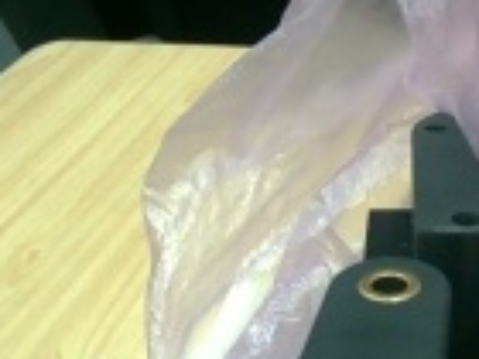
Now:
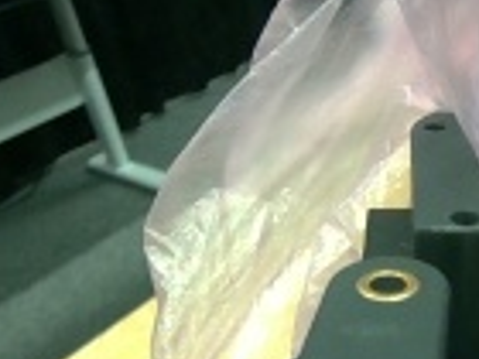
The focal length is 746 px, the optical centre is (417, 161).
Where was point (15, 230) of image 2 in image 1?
out of view
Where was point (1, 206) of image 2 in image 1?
out of view
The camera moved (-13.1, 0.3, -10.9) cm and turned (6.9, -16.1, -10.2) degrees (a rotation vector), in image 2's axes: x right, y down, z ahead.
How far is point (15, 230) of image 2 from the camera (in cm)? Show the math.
Match in image 1: out of view, so can't triangulate
Depth ~ 204.5 cm
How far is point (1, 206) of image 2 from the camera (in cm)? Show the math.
Match in image 1: out of view, so can't triangulate
Depth ~ 217.5 cm
